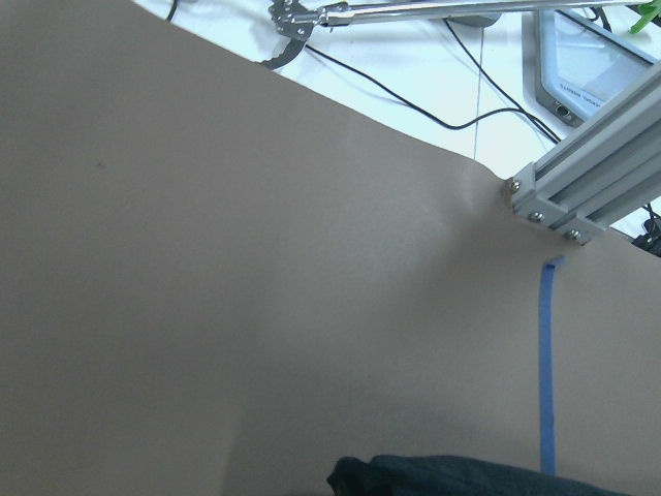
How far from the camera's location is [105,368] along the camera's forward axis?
8.01 inches

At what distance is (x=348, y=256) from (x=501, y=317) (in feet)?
0.343

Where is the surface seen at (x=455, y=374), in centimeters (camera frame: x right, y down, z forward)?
(6.9, 6.9, 26.6)

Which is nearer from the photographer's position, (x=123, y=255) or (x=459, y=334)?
(x=123, y=255)

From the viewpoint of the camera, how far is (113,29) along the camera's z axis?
11.16 inches

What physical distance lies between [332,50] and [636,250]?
34.7cm

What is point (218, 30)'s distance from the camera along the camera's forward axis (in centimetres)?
46.2

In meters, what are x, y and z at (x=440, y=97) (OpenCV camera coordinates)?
(0.124, -0.174, 0.545)

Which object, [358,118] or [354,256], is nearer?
[354,256]

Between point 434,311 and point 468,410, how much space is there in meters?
0.057

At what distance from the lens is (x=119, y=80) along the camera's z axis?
27.0 cm

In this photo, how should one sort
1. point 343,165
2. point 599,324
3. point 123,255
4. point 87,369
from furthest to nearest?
point 599,324 > point 343,165 > point 123,255 > point 87,369

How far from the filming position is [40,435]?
0.607ft

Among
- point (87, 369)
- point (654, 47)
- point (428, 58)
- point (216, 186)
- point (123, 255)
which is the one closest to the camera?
point (87, 369)

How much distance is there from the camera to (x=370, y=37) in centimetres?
54.5

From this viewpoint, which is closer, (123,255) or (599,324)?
(123,255)

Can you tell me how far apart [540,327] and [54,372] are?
269mm

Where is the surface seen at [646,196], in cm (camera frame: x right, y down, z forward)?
(19.7, -3.4, 30.0)

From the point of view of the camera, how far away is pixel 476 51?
24.29 inches

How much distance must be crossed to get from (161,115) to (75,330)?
0.421ft

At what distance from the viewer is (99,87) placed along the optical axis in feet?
0.863

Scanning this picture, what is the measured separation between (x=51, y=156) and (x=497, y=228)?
269mm

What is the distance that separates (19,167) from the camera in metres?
0.227
